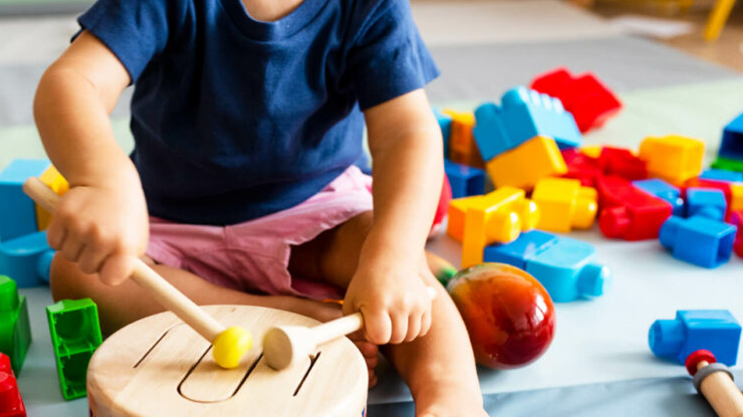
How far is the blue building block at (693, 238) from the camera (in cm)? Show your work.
Opposite edges: (659, 232), (732, 249)
Actual size ≈ 8.8 cm
Size in the image = sqrt((732 - 659)^2 + (249 - 232)^2) = 75 px
Focal length ≈ 900 px
Distance from the camera = focal length * actual size / size in the image = 900 * 8.8 / 75 = 105.6 cm
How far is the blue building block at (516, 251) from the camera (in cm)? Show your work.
Opposite edges: (484, 262), (556, 235)
Actual size ≈ 8.5 cm
Size in the image = sqrt((556 - 484)^2 + (262 - 235)^2) = 77 px
Distance from the camera = focal length * actual size / size in the image = 900 * 8.5 / 77 = 99.4 cm
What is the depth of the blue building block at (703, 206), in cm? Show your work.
Opposite edges: (685, 204), (727, 204)
Actual size ≈ 5.2 cm
Size in the image = 727 - 685 = 42 px
Distance from the camera = focal length * actual size / size in the image = 900 * 5.2 / 42 = 111.4 cm
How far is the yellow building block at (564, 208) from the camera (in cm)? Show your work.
Opposite edges: (531, 199), (597, 199)
Actual size ≈ 8.4 cm
Size in the image = 597 - 531 = 66 px
Distance from the camera = focal length * actual size / size in the image = 900 * 8.4 / 66 = 114.5 cm
